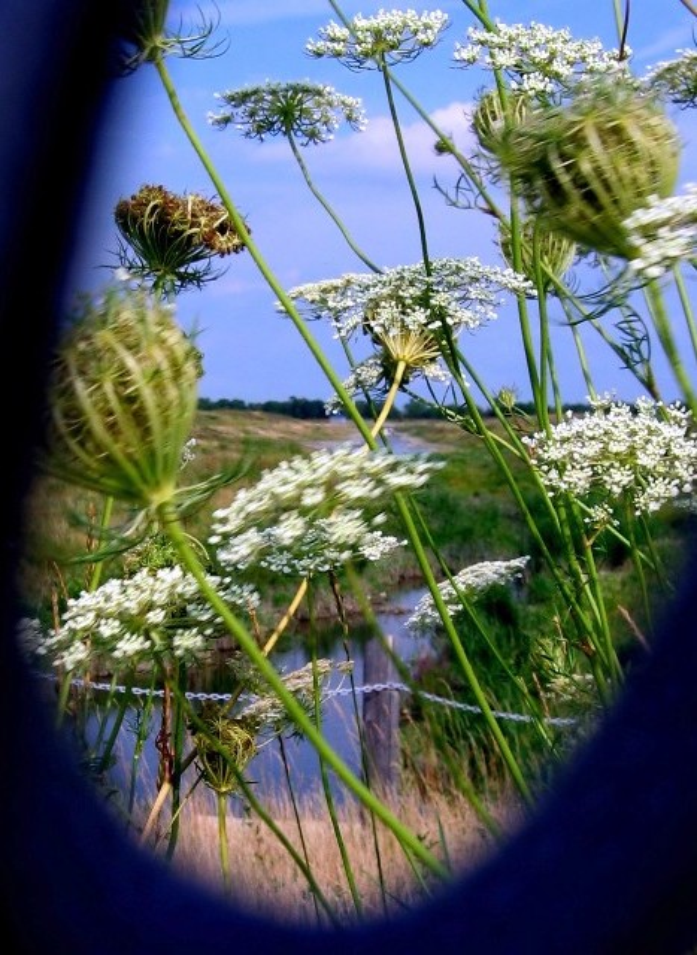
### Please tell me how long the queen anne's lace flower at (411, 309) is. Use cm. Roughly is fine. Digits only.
9

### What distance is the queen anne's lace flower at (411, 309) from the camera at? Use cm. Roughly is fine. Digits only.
85

